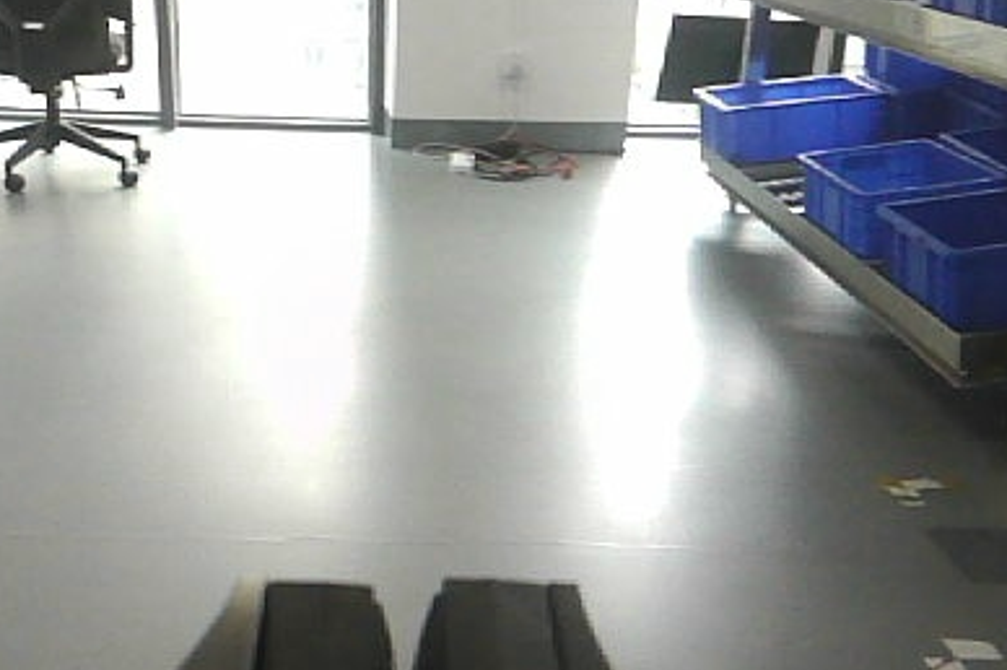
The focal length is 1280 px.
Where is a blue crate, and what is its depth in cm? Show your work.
Location: (855, 188)
Opposite edges: (808, 210), (986, 188)
Size in the image = √((986 − 808)² + (210 − 188)²) = 179 px
Real size ≈ 42.9 cm
Distance from the camera = focal length × real size ÷ size in the image = 1280 × 42.9 ÷ 179 = 306.8 cm
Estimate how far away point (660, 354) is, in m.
2.886
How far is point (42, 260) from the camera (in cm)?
339.3
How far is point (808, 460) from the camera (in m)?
2.377
